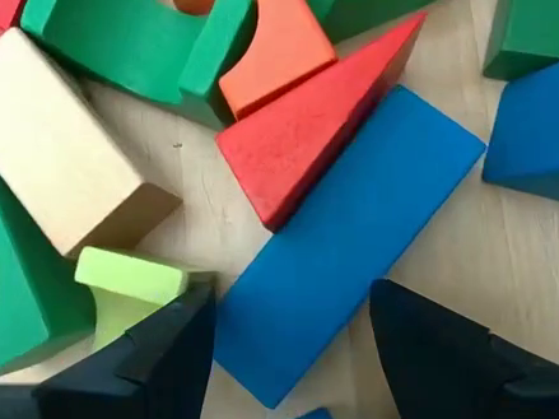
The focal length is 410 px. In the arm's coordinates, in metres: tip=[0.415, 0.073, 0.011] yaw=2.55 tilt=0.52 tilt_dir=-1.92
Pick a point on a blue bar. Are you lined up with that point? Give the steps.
Blue bar: pixel (338, 255)
Spot straight below the gripper: (296, 305)
Error right in the image ≈ 0.012 m
Error up in the image ≈ 0.013 m
Image right, in the arm's axes = (cos(yaw), sin(yaw)) = (cos(2.55), sin(2.55)) = (-0.830, 0.558)
Image up, in the arm's axes = (-sin(yaw), cos(yaw)) = (-0.558, -0.830)
Move = error right × image right + error up × image up = 0.012 × (-0.830, 0.558) + 0.013 × (-0.558, -0.830) = (-0.017, -0.004) m
Target = tip + move = (0.415, 0.073) + (-0.017, -0.004) = (0.398, 0.069) m
Length of the move = √((-0.017)² + (-0.004)²) = 0.017 m
Lined up (within 0.02 m)? 0.017 < 0.02, so yes
